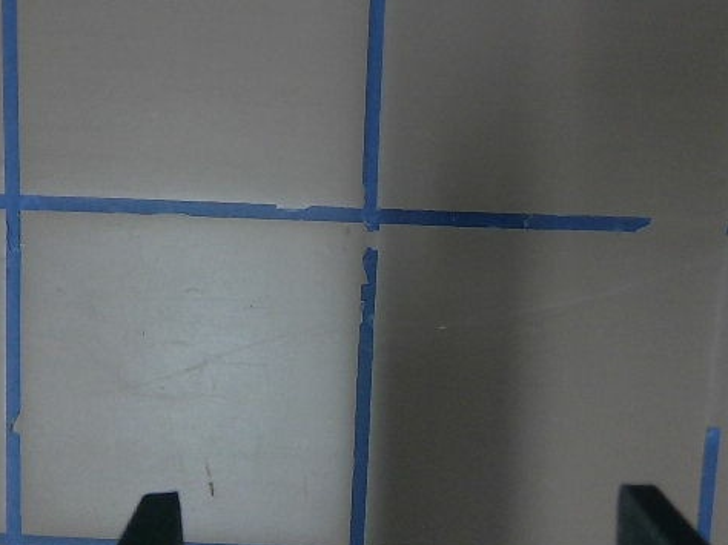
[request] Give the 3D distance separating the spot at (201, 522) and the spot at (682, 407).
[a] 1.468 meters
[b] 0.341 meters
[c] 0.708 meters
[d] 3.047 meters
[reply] [b] 0.341 meters
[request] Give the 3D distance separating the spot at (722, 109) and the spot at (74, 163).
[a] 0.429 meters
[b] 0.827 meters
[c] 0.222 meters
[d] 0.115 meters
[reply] [a] 0.429 meters
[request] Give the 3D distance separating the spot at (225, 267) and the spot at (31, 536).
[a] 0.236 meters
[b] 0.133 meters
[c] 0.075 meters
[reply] [a] 0.236 meters
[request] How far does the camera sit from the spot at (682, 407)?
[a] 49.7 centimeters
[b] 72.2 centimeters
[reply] [a] 49.7 centimeters
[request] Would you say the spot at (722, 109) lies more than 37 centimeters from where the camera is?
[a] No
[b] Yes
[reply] [b] Yes
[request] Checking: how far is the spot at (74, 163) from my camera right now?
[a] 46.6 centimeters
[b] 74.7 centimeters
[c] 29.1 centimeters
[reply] [a] 46.6 centimeters
